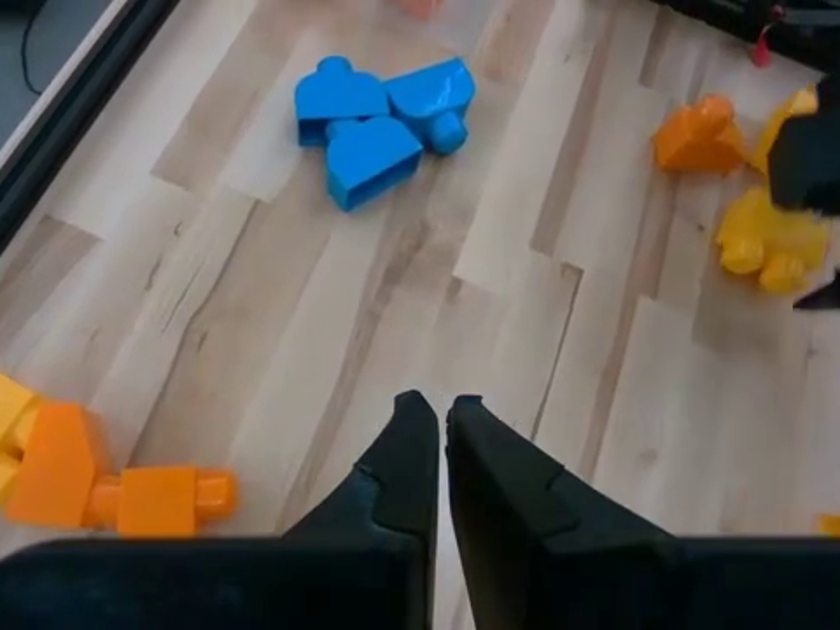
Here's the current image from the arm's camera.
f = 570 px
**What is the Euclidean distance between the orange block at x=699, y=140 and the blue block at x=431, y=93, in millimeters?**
approx 202 mm

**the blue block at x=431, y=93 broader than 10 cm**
No

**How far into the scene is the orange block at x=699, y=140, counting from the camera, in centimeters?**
Depth: 41.6 cm.

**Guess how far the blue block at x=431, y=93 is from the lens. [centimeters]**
Its depth is about 39.9 cm.

